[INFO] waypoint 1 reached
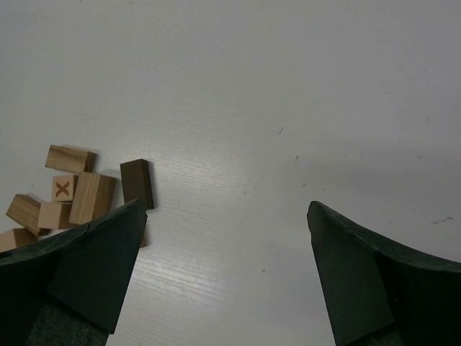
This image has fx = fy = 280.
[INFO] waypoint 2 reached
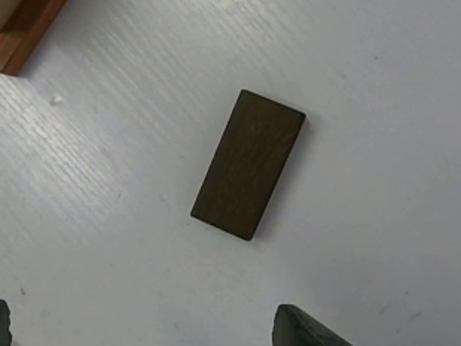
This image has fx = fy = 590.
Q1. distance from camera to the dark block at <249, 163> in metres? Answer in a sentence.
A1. The distance from the camera to the dark block at <249, 163> comes out to 0.258m.

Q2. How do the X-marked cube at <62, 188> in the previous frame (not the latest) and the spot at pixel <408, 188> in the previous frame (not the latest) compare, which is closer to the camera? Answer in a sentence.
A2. Depth-wise, of the X-marked cube at <62, 188> in the previous frame (not the latest) and the spot at pixel <408, 188> in the previous frame (not the latest), the nearer is the spot at pixel <408, 188> in the previous frame (not the latest).

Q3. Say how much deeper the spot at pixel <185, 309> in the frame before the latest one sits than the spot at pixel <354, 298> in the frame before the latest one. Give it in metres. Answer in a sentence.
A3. Along the depth axis, the spot at pixel <185, 309> in the frame before the latest one lies beyond the spot at pixel <354, 298> in the frame before the latest one by 0.216m.

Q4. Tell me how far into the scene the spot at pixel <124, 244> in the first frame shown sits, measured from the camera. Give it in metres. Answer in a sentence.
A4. The depth of the spot at pixel <124, 244> in the first frame shown is 0.123m.

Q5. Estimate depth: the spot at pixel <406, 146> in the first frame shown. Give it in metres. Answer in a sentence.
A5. Looking through the camera, the spot at pixel <406, 146> in the first frame shown is about 0.286m away.

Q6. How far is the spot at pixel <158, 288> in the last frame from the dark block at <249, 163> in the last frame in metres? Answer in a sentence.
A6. Measured in 3D, the distance from the spot at pixel <158, 288> in the last frame to the dark block at <249, 163> in the last frame is 0.077m.

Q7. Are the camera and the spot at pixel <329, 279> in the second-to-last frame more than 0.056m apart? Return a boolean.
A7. True

